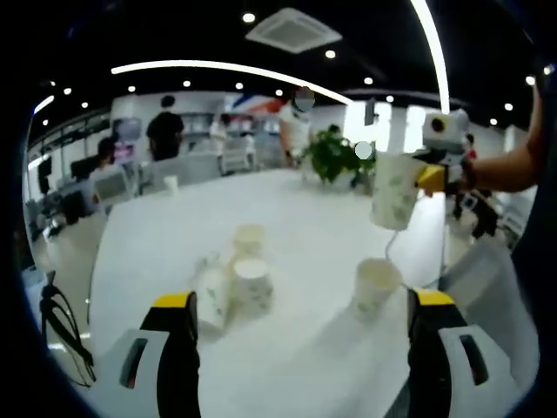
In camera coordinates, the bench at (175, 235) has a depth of 447 millimeters.
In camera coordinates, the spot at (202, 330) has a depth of 211 millimeters.
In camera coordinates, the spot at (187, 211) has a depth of 611 millimeters.
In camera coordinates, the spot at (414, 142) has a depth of 4335 millimeters.
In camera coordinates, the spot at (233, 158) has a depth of 2797 millimeters.
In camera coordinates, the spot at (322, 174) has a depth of 938 millimeters.
